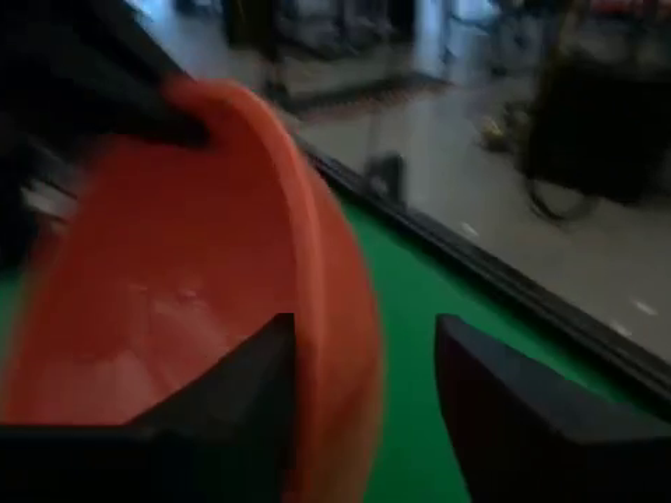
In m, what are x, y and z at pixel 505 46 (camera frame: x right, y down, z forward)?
(1.359, -1.641, 3.663)

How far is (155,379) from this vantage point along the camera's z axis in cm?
20.0

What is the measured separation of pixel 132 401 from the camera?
0.643 feet

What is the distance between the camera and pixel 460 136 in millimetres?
2791

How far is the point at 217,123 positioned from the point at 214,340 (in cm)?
9.1

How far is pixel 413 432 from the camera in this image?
324 millimetres

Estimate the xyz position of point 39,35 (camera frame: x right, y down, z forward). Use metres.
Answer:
(-0.106, -0.078, 0.159)

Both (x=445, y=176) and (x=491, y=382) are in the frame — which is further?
(x=445, y=176)

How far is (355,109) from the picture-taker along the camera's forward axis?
319.1cm

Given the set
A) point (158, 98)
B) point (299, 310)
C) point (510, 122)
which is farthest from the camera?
point (510, 122)

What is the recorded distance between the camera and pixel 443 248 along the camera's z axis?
1.592 ft

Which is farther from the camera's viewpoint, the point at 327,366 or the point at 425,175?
the point at 425,175

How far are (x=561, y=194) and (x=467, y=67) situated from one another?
2.020m

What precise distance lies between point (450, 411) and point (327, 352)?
2.9 centimetres

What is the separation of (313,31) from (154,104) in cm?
495.5

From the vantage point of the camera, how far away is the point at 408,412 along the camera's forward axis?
0.337m

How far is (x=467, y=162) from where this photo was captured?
2.487 metres

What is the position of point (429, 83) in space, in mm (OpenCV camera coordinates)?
(747, -1338, 3627)

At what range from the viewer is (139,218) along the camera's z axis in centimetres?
20.7

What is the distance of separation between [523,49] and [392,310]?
3.894 metres

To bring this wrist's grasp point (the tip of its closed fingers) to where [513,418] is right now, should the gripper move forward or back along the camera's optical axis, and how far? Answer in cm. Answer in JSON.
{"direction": "back", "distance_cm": 3.8}

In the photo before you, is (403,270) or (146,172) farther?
(403,270)

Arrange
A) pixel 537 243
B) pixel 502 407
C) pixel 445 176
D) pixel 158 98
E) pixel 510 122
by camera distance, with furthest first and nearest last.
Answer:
1. pixel 510 122
2. pixel 445 176
3. pixel 537 243
4. pixel 158 98
5. pixel 502 407

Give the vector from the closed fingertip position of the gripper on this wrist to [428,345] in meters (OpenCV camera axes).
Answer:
(0.072, 0.062, 0.282)

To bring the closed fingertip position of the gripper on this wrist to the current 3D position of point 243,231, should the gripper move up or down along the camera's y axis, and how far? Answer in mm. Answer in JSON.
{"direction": "up", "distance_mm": 27}

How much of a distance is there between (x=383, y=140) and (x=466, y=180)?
2.101ft

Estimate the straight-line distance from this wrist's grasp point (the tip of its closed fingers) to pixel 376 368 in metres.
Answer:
0.014
